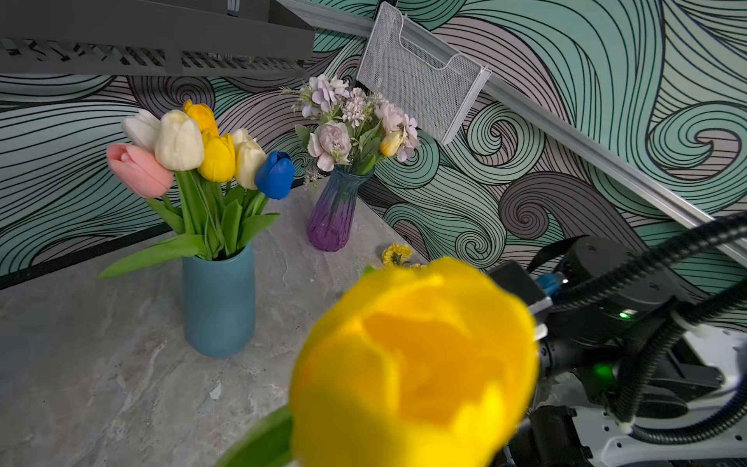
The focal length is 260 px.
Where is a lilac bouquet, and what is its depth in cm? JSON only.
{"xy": [364, 130], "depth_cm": 49.0}
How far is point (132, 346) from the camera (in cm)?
39.3
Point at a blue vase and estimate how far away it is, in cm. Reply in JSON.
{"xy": [219, 283], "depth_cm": 30.5}
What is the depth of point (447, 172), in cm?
69.5
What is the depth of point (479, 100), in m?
0.588
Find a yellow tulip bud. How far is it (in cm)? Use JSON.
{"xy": [200, 112], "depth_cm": 24.1}
